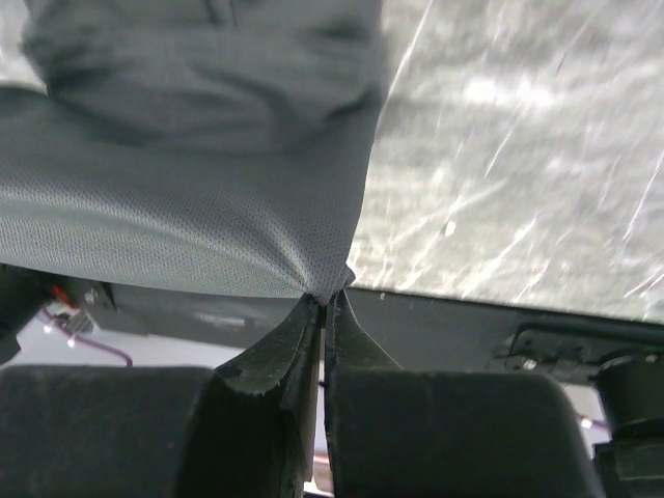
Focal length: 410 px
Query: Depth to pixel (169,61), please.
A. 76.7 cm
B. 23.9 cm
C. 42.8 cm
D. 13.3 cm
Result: B
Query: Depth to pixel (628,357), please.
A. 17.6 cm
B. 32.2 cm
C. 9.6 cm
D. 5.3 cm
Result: B
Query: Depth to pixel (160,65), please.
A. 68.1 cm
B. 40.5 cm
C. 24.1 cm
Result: C
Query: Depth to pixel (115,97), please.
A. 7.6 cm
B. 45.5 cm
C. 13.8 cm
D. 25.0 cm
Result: D
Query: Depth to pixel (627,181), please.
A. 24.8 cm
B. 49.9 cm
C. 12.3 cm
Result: A
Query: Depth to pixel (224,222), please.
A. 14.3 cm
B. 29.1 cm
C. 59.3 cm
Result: A
